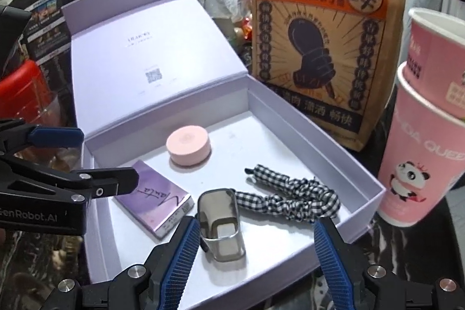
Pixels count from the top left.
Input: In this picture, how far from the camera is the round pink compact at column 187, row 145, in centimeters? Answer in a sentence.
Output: The round pink compact at column 187, row 145 sits 27.4cm from the camera.
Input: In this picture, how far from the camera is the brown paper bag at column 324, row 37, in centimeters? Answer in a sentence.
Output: The brown paper bag at column 324, row 37 sits 22.6cm from the camera.
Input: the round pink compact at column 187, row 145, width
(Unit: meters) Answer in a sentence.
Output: The round pink compact at column 187, row 145 is roughly 0.048m across.
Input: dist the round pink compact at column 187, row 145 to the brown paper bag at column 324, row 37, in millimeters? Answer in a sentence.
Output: The vector from the round pink compact at column 187, row 145 to the brown paper bag at column 324, row 37 has a length of 184mm.
